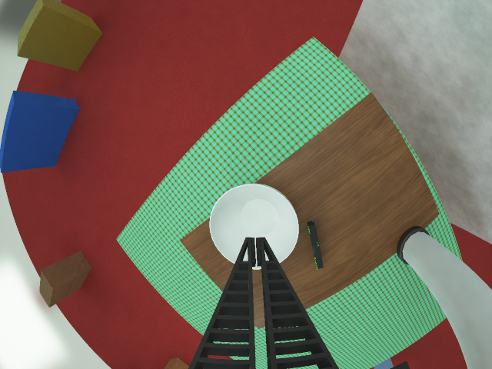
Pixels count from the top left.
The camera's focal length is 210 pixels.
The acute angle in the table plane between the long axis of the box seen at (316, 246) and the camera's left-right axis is 73°.
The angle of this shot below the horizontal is 75°.
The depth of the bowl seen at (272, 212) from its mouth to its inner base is 3in.
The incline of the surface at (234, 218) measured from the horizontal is 40°.
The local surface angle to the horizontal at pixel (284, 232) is 48°.
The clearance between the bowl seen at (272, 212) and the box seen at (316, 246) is 1in.
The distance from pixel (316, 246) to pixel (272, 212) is 4in.
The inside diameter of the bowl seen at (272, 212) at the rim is 6in.
